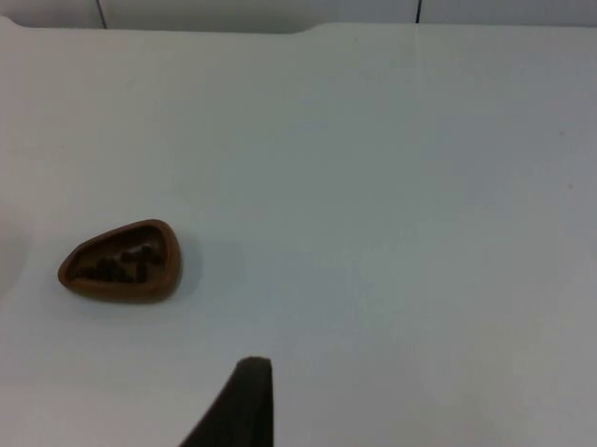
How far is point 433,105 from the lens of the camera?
24.82 inches

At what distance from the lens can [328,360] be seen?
1.408 feet

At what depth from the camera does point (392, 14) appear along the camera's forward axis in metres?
0.731

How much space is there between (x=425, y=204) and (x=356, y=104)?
0.160 m

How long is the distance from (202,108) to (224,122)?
35mm

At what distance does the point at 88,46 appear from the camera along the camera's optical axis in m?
0.716

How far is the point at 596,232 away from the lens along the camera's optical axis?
0.507 m

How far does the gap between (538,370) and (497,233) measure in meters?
0.130

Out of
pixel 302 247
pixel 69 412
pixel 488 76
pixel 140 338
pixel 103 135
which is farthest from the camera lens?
pixel 488 76

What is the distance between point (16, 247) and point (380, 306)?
314 millimetres

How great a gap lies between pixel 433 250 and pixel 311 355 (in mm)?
144

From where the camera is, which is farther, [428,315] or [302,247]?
[302,247]

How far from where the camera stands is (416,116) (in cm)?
61.7

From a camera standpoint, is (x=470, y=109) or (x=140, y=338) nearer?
(x=140, y=338)

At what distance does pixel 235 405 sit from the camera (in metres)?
0.095

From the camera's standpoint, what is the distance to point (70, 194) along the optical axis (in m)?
0.549

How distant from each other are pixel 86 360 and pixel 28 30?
0.495 metres

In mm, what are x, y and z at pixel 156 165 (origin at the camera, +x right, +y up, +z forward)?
(-138, 57, 574)

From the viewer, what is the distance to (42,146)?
23.41 inches

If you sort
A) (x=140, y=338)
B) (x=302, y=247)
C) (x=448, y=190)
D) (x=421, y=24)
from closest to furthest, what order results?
(x=140, y=338), (x=302, y=247), (x=448, y=190), (x=421, y=24)

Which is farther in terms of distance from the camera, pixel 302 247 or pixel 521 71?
pixel 521 71

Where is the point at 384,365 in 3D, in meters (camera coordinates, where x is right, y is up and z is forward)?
(0.063, -0.104, 0.425)

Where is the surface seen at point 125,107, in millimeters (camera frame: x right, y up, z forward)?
(-186, 124, 635)
